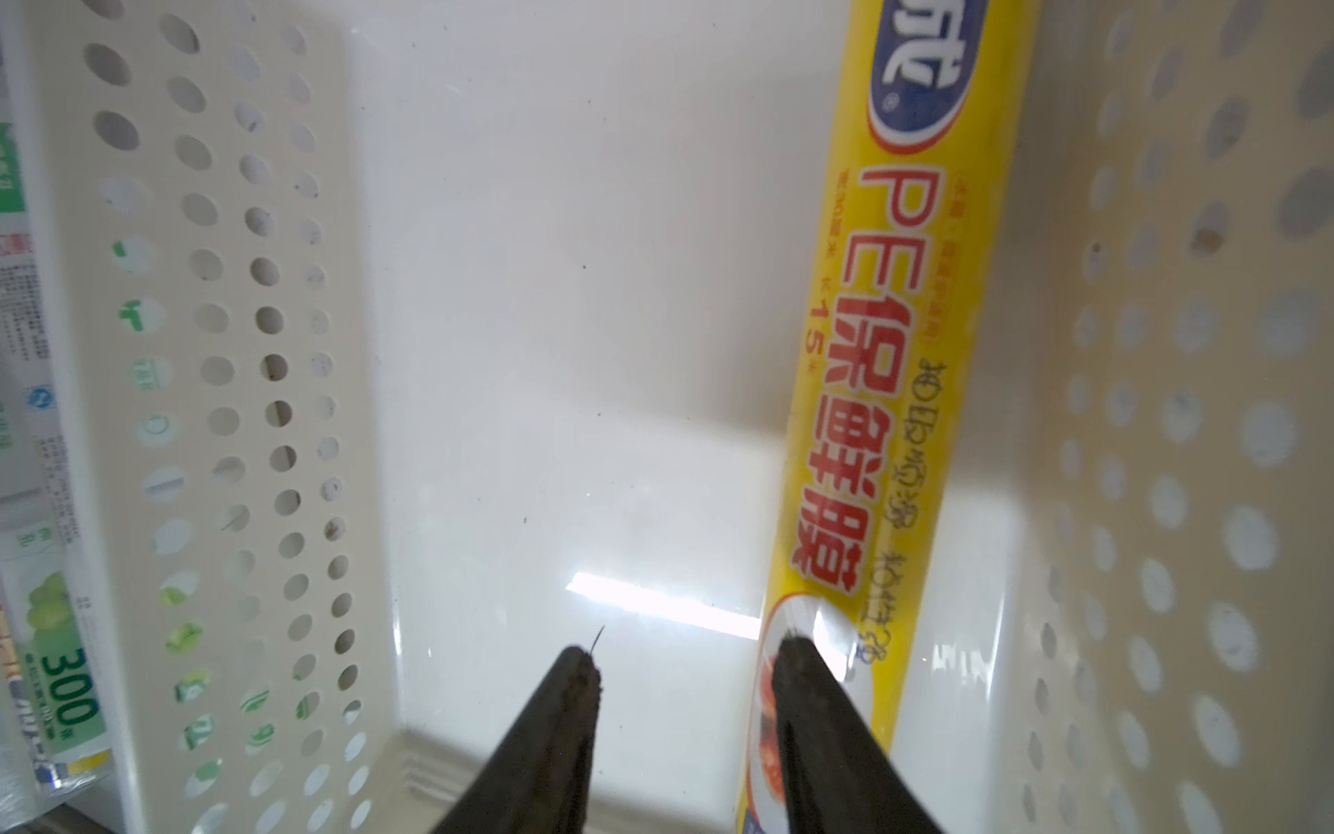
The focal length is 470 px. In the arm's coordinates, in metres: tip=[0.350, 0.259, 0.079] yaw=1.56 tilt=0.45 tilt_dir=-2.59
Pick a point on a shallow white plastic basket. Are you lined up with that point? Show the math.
Shallow white plastic basket: at (460, 224)
Where the gripper would land: (725, 552)
Gap right in the picture ≈ -0.096 m
Gap up in the picture ≈ 0.105 m
Picture right, in the arm's axes = (cos(yaw), sin(yaw)) = (cos(1.56), sin(1.56)) = (0.011, 1.000)
Picture up, in the arm's axes = (-sin(yaw), cos(yaw)) = (-1.000, 0.011)
Move = gap right * picture right + gap up * picture up = -0.096 * (0.011, 1.000) + 0.105 * (-1.000, 0.011) = (-0.106, -0.095) m
Goal = tip + move = (0.350, 0.259) + (-0.106, -0.095) = (0.244, 0.164) m
Length of the move = sqrt((-0.106)^2 + (-0.095)^2) = 0.142 m
Lined up (within 0.02 m)? 0.142 >= 0.02, so no
